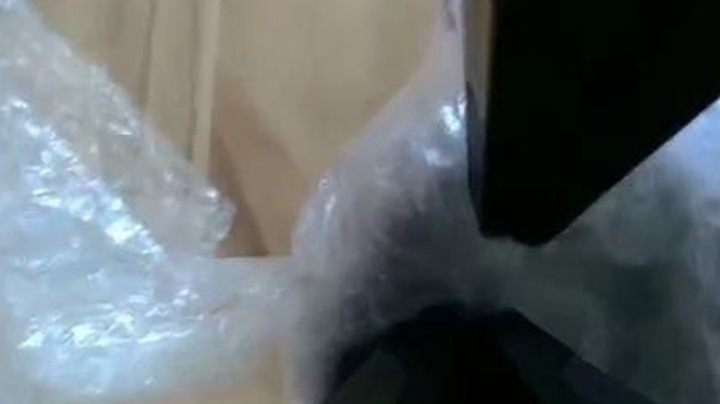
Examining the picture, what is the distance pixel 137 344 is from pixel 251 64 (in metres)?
0.084

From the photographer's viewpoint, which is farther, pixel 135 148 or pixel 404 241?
pixel 135 148

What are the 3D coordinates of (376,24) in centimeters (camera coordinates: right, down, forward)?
(0.5, -5.1, 15.6)

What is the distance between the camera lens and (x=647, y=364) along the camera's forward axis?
0.099 meters

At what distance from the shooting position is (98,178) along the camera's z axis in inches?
6.17

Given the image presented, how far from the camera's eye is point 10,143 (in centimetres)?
15.7

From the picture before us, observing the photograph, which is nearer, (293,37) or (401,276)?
(401,276)

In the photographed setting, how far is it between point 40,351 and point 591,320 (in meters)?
0.144

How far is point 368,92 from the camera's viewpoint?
0.156 meters

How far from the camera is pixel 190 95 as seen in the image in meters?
0.158

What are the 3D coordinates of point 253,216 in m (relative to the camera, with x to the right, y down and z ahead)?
(-0.029, 0.004, 0.156)

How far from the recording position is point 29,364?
0.510ft

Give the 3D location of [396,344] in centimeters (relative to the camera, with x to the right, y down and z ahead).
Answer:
(0.5, 2.0, 7.6)

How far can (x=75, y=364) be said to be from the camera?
155 millimetres

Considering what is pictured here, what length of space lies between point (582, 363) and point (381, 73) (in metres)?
0.108

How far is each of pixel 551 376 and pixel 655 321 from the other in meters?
0.051

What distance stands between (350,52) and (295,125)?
26mm

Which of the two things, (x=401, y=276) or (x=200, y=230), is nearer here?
(x=401, y=276)

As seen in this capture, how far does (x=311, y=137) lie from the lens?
0.513ft

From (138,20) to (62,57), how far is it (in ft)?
0.075

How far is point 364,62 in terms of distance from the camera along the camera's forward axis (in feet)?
0.512
